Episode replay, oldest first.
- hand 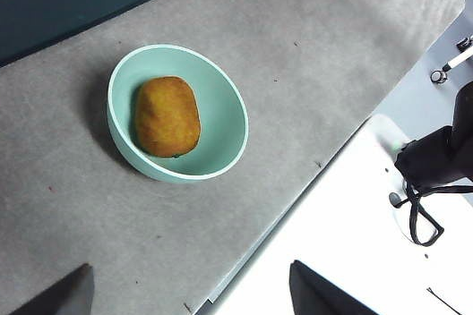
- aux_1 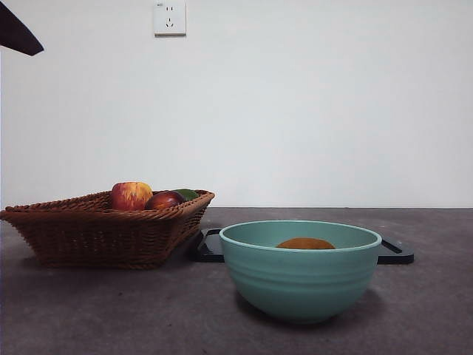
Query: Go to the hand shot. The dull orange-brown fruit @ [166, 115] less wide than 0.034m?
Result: Nope.
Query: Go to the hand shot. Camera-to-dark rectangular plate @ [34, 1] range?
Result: It's about 0.357m away.
